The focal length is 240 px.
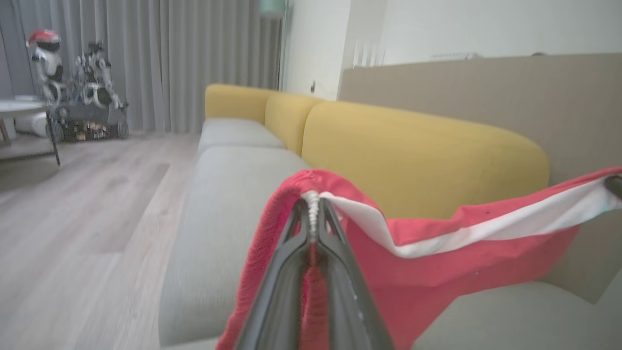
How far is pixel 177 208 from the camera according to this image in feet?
4.407

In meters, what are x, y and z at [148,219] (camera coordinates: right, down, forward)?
(-0.841, 0.177, 1.207)

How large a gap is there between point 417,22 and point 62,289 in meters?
2.057

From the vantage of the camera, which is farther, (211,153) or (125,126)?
(125,126)

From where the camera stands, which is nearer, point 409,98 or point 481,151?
point 481,151

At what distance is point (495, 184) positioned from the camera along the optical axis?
50.4 cm

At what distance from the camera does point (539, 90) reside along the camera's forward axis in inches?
24.76

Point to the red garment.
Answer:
[437, 262]

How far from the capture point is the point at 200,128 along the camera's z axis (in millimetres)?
3270

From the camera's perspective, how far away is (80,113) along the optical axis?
2.277 metres

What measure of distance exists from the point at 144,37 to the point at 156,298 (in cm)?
321.8

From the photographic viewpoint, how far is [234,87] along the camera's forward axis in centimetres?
255.2

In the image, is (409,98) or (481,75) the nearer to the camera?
(481,75)

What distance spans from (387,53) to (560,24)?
0.995 metres

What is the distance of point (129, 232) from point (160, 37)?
9.108ft

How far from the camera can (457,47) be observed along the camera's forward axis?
1.133m

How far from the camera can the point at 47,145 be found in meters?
2.069

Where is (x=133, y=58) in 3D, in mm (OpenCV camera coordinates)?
(-2121, -1516, 2736)
